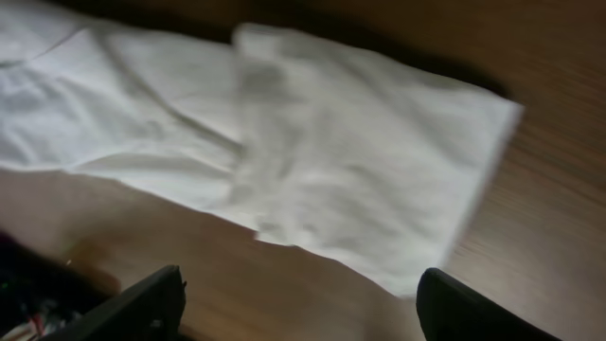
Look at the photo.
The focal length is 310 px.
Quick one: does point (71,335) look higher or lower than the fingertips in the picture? lower
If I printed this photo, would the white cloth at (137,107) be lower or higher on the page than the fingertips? higher
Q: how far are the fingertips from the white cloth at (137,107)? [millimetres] 251
